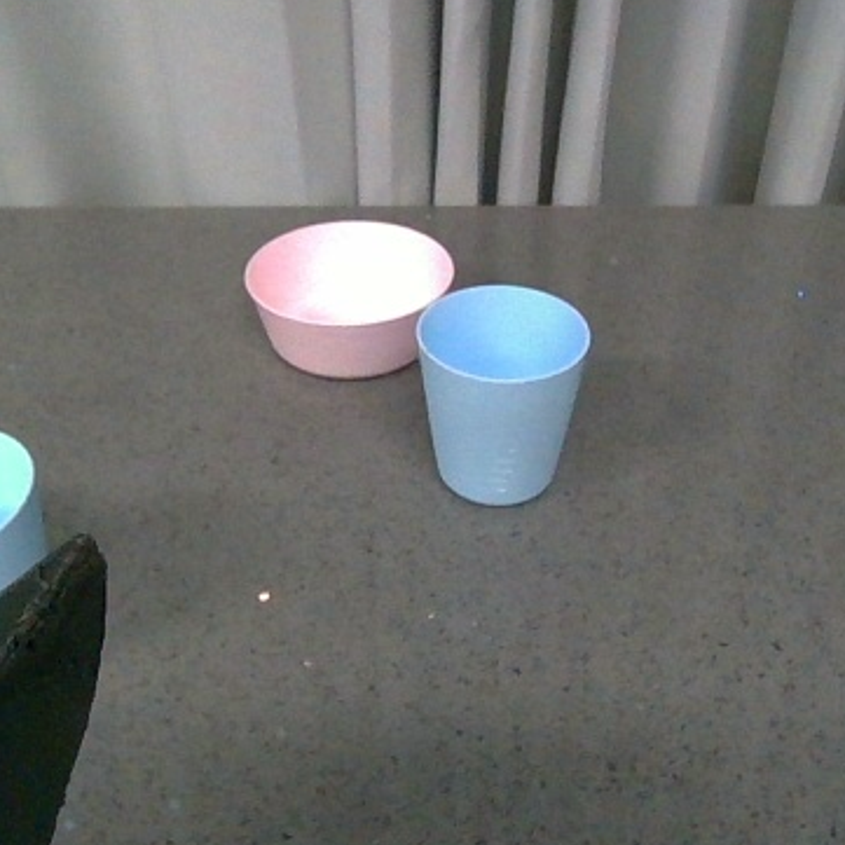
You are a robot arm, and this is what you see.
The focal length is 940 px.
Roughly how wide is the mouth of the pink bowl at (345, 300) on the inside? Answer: 109 millimetres
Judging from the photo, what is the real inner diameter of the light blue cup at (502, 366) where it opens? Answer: 74 millimetres
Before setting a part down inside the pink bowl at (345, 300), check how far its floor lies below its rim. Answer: 41 millimetres
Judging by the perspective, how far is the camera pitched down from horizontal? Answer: 39°
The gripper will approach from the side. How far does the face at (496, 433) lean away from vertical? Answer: 6°
